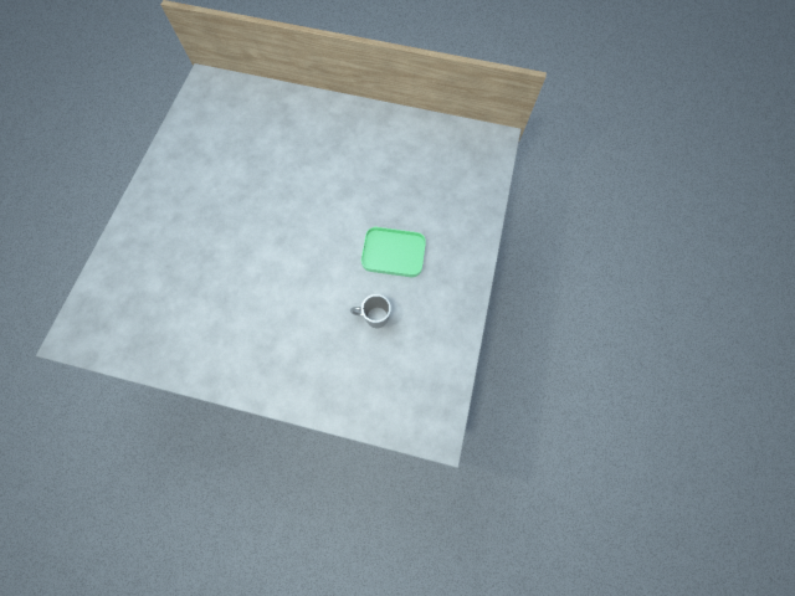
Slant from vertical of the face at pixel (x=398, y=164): 90 degrees
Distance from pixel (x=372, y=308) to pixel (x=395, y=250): 0.185 m
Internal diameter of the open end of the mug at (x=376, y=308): 0.065 m
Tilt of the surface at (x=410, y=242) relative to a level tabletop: 1 degree
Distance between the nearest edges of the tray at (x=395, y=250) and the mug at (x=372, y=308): 0.094 m
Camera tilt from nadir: 19 degrees
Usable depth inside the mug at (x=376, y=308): 0.076 m
